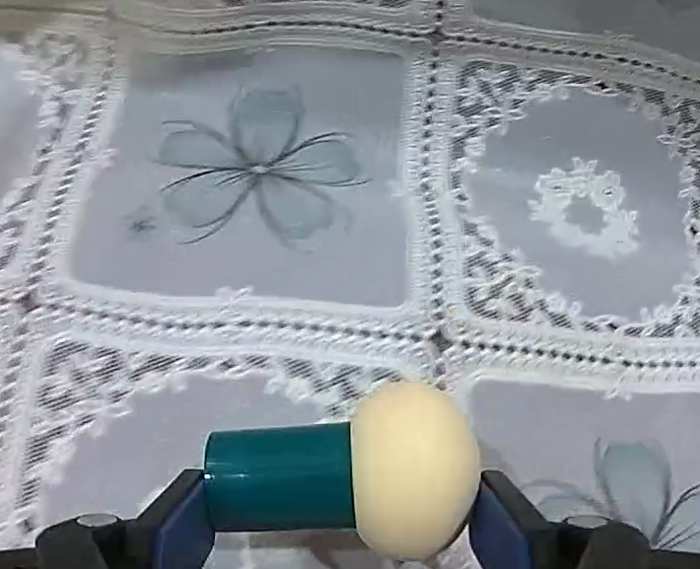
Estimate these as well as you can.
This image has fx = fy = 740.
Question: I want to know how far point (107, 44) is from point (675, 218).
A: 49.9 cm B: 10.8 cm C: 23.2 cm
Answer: C

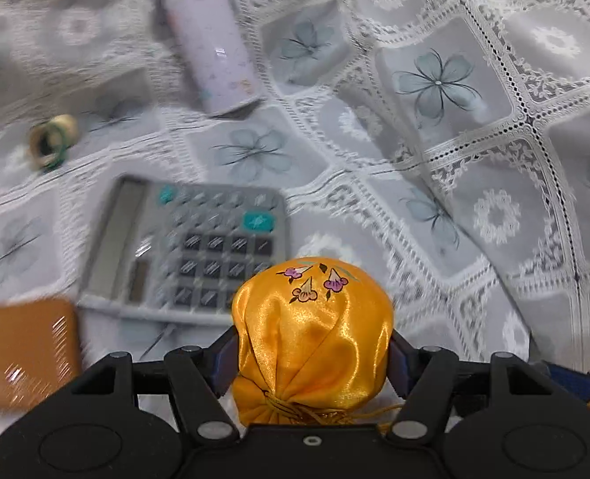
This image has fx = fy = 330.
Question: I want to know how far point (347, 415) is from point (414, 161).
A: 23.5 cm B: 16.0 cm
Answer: A

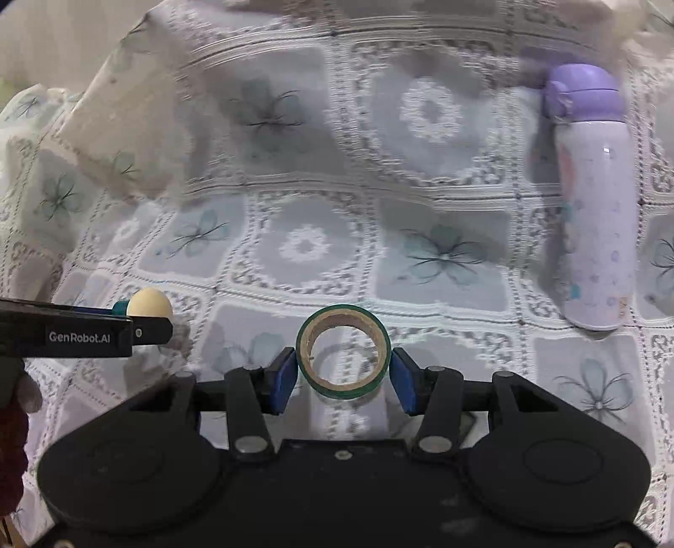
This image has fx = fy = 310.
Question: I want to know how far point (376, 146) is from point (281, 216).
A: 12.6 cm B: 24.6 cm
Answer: A

